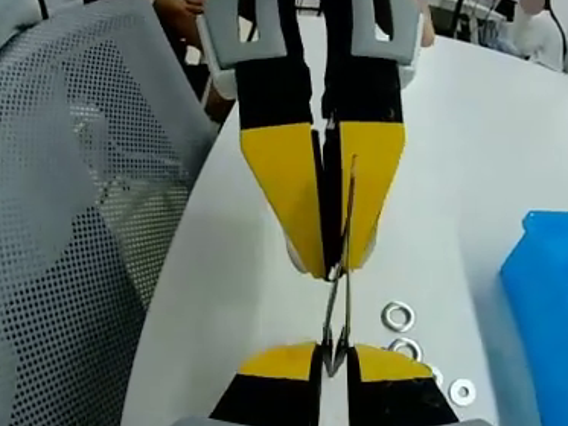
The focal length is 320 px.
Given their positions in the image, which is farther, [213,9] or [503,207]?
[503,207]

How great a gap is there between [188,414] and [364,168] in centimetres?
14.1

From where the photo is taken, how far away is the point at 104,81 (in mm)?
207

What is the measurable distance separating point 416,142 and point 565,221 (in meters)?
0.171

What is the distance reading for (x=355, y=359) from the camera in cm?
9.5

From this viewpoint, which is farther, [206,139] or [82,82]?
[206,139]

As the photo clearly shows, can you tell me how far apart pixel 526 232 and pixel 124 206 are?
0.918 ft

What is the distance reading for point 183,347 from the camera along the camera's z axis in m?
0.158

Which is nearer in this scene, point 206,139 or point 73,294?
point 73,294

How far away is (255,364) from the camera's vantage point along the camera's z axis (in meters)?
0.089

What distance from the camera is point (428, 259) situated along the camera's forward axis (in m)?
0.198

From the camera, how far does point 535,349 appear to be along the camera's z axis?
0.133 metres

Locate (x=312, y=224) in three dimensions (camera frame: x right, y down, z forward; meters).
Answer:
(0.008, 0.003, 0.095)

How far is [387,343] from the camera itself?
16.0 centimetres

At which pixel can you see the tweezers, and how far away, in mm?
(340,268), 99 mm

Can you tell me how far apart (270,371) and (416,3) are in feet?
0.437

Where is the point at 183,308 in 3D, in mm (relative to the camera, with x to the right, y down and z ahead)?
(-59, 54, 175)

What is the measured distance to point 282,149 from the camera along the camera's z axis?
0.094 m
